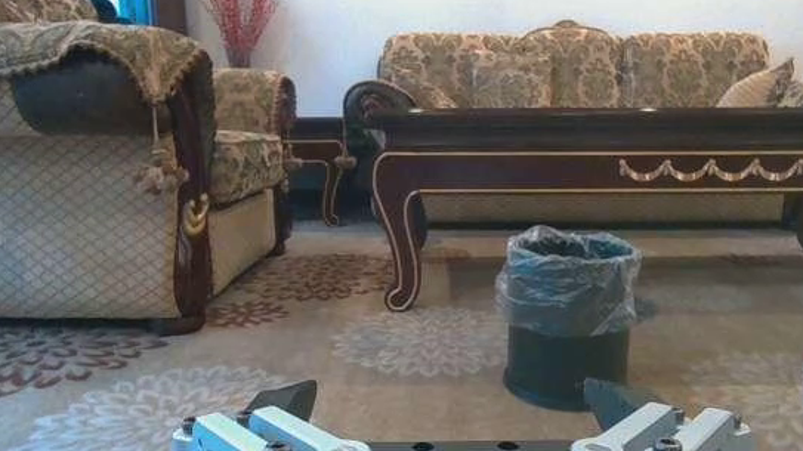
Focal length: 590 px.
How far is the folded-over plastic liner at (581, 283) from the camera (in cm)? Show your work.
Actual size ≈ 21.9 cm
Edge pixels: (499, 276), (632, 288)
Size in pixels = sqrt((632 - 499)^2 + (288 - 276)^2) = 134 px
Distance = focal length * actual size / size in pixels = 590 * 21.9 / 134 = 96.4 cm
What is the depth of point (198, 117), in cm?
129.9
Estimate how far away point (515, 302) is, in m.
0.998
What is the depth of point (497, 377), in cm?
112.1
